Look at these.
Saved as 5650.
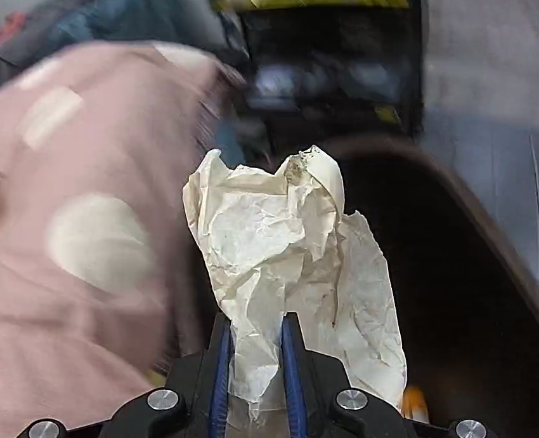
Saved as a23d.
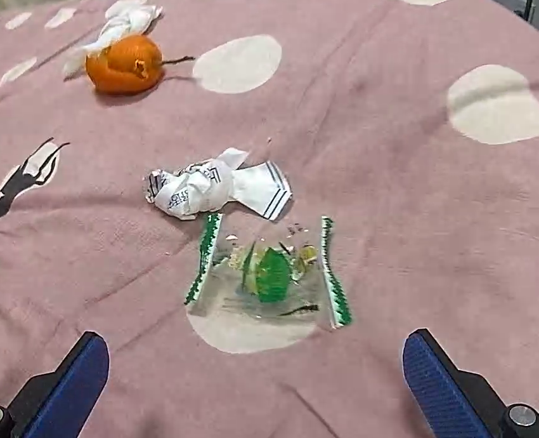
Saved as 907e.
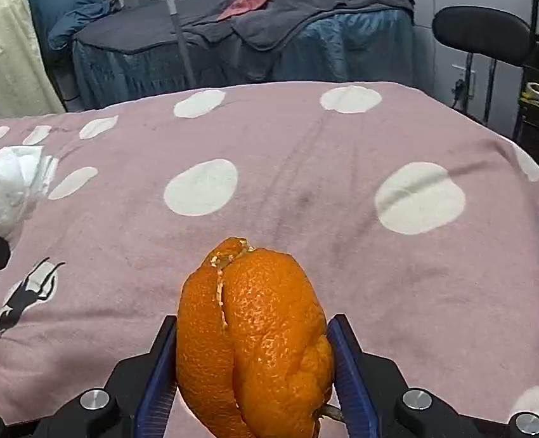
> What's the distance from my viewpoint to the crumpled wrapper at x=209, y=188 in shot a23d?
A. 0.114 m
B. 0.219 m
B
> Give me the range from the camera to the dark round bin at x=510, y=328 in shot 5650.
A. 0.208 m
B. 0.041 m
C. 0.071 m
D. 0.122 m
A
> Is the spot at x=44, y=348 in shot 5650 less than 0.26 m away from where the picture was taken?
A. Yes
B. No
A
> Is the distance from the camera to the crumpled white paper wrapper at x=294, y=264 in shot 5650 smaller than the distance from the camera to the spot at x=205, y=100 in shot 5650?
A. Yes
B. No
A
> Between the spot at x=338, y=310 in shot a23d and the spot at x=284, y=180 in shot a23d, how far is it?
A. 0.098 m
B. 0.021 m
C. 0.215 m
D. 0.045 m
A
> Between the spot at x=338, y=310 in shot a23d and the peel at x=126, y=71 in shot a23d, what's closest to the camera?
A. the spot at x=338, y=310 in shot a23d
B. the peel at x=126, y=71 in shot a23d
A
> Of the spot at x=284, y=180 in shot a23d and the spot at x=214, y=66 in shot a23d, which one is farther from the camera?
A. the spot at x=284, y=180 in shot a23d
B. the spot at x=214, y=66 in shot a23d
B
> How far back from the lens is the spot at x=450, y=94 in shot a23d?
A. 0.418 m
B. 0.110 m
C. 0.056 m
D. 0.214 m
D
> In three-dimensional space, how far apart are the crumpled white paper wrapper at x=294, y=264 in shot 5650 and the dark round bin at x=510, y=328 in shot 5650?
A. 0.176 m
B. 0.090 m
A
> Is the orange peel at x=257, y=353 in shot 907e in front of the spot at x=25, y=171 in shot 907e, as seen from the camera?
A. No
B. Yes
B
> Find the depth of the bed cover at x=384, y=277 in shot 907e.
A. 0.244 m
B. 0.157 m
A
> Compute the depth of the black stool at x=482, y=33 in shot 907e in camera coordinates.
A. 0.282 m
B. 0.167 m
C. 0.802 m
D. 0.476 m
C
